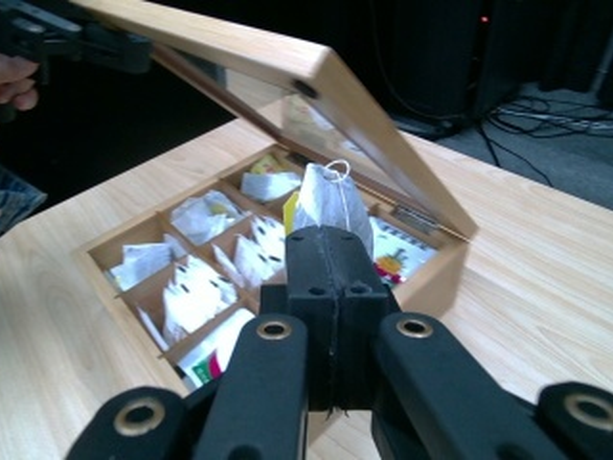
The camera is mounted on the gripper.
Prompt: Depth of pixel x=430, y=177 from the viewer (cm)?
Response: Its depth is about 20.7 cm.

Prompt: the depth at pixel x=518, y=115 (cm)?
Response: Depth: 189.7 cm.

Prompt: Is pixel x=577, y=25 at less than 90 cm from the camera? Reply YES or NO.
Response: NO

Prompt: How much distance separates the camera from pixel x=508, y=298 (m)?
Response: The camera is 0.364 m from pixel x=508, y=298.

